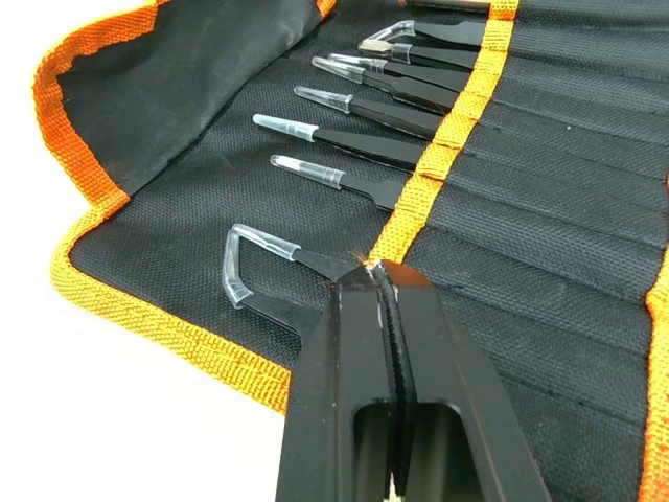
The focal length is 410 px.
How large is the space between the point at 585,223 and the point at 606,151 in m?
0.033

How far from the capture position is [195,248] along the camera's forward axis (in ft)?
0.417

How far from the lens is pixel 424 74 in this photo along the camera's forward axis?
15.8 centimetres

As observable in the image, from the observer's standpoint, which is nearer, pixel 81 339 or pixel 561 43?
pixel 81 339

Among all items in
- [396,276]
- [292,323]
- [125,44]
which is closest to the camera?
[396,276]

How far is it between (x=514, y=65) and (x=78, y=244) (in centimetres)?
16.5

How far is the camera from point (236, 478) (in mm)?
93

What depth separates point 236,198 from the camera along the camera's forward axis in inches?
5.33

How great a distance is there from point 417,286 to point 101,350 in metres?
0.089

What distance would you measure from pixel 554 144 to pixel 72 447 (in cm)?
16.2

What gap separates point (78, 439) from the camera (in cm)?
10.0

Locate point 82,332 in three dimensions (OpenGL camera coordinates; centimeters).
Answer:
(-7.2, -2.4, -11.6)

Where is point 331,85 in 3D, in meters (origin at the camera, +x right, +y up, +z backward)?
(-0.001, 0.065, -0.163)

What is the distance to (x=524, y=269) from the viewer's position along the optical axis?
10.8 centimetres

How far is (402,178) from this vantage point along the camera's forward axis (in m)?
0.132

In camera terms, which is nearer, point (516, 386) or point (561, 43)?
point (516, 386)

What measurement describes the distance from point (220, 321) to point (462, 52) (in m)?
0.135

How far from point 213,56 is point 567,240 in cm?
14.3

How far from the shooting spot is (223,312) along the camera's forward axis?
4.49 inches

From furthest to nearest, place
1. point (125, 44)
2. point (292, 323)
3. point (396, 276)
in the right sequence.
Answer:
point (125, 44) > point (292, 323) > point (396, 276)

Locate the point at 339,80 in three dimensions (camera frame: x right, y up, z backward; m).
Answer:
(0.002, 0.068, -0.165)

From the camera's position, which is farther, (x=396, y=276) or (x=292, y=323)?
(x=292, y=323)

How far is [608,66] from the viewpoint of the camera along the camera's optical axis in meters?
0.144
